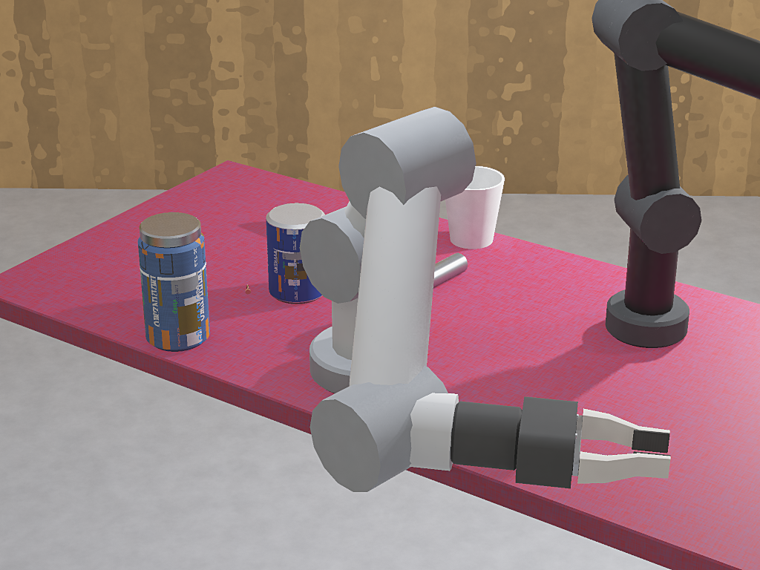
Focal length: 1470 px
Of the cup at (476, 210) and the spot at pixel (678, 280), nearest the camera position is the cup at (476, 210).
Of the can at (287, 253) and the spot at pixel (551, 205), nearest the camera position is the can at (287, 253).
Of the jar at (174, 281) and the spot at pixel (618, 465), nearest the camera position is the spot at pixel (618, 465).
